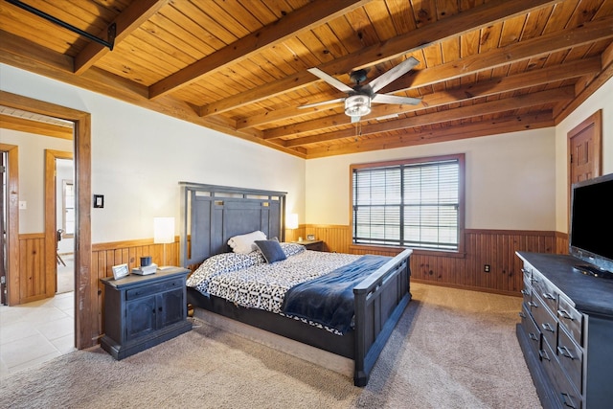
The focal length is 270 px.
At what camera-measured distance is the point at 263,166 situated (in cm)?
502

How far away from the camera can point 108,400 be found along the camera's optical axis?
1.97m

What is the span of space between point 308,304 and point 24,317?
3.78 meters

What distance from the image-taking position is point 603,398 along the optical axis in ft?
4.29

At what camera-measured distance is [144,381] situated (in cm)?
219

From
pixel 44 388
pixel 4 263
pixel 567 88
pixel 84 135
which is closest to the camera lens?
pixel 44 388

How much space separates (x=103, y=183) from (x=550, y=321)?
410 centimetres

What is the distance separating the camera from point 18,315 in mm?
3475

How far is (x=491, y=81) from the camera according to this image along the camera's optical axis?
3.03m

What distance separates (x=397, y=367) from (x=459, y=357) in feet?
2.11

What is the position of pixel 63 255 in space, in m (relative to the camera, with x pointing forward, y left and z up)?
(7.46, 6.71, -1.40)

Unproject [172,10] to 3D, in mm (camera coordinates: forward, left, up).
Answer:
(1956, 969, 1410)

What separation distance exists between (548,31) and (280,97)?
104 inches

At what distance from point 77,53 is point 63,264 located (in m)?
5.29

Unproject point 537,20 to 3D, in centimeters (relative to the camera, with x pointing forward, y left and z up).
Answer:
(205, -176, 140)

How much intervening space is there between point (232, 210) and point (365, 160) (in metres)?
2.85

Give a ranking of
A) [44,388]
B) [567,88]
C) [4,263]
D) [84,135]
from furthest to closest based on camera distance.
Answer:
[4,263] > [567,88] > [84,135] > [44,388]

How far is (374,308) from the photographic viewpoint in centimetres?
248

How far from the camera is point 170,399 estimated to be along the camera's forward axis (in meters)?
1.98

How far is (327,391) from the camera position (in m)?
2.07

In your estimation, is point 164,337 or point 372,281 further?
point 164,337

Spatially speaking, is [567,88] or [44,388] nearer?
[44,388]

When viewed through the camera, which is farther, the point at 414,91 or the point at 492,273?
the point at 492,273
